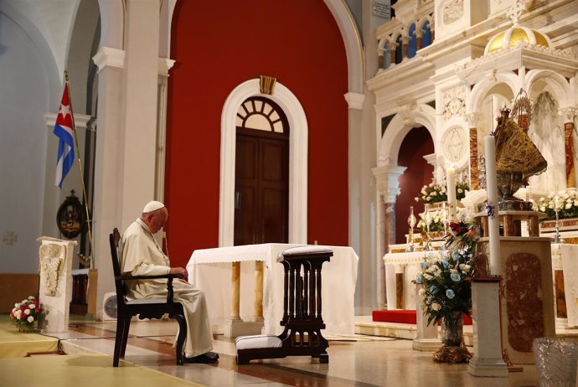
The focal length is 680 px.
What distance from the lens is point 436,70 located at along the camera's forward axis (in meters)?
10.5

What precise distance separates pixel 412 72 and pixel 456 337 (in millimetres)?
7299

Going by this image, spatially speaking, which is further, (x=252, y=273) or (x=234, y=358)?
(x=252, y=273)

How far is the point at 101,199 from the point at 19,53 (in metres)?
5.87

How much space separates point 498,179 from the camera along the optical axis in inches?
200

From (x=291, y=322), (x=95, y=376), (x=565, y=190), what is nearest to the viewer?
(x=95, y=376)

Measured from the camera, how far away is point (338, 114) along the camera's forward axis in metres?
12.6

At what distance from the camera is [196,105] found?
11.1 m

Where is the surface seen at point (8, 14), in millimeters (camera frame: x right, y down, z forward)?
(-5762, -3677, 13938)

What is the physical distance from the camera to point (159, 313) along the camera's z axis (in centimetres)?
485

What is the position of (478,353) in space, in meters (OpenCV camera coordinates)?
(1.18, 0.99, 4.20)

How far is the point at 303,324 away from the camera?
5.13 metres

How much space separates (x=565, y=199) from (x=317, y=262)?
3.93 metres

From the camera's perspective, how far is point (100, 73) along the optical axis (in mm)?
10484

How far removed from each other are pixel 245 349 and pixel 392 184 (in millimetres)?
7817

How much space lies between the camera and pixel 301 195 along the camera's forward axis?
11836mm

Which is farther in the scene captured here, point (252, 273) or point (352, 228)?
point (352, 228)

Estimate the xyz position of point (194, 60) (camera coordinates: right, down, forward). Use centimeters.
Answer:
(-155, -218, 1112)

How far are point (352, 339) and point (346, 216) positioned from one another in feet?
18.4

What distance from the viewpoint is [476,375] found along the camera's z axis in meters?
4.14

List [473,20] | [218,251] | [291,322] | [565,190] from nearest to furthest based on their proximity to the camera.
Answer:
[291,322]
[218,251]
[565,190]
[473,20]

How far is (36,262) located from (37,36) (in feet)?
15.3

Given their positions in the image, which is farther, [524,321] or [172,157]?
[172,157]
